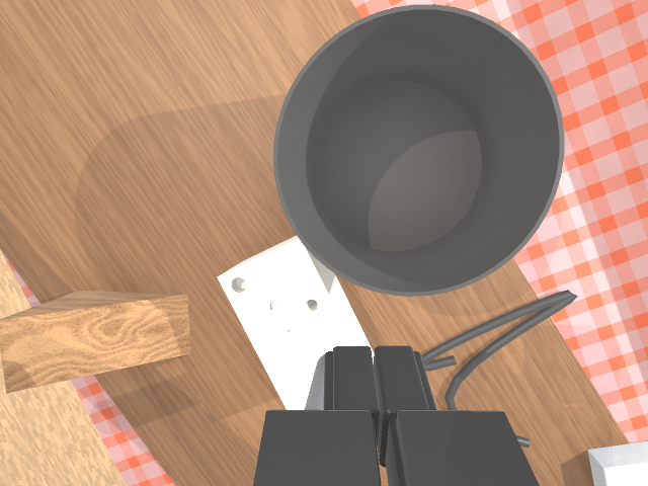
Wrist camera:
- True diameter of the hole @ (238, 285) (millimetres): 10
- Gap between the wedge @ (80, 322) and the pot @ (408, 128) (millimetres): 122
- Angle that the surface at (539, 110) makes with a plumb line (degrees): 0
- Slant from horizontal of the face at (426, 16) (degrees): 90
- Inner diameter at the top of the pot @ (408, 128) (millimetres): 115
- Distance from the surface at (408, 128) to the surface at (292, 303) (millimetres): 137
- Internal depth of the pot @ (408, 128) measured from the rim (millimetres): 97
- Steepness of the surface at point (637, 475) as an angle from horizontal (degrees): 0
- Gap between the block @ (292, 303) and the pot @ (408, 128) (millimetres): 11
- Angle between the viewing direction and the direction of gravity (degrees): 11
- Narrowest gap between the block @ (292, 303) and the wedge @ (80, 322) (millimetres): 52
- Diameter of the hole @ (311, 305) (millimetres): 7
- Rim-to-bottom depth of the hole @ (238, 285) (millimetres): 9
